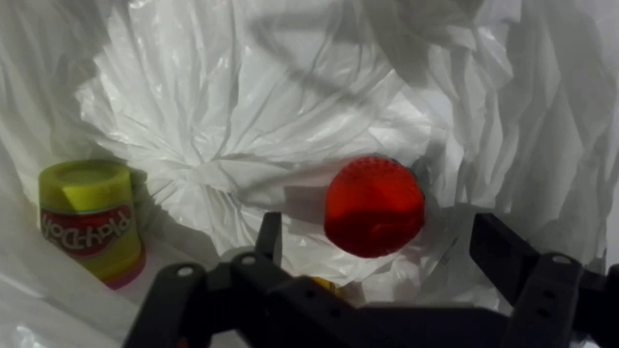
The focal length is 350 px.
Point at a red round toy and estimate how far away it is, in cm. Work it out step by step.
Location: (375, 207)
Endpoints: (373, 258), (375, 157)
Size in pixels = √((375 − 373)² + (258 − 157)²) = 101 px
Real size ≈ 4.5 cm
Depth = focal length × real size ÷ size in pixels = 350 × 4.5 ÷ 101 = 15.6 cm
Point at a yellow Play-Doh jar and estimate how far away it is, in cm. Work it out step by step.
Location: (90, 213)
Endpoints: (78, 160), (99, 279)
Size in pixels = √((99 − 78)² + (279 − 160)²) = 121 px
Real size ≈ 6.1 cm
Depth = focal length × real size ÷ size in pixels = 350 × 6.1 ÷ 121 = 17.6 cm
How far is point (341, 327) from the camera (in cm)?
7.9
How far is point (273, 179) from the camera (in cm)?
18.0
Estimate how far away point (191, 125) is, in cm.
17.2
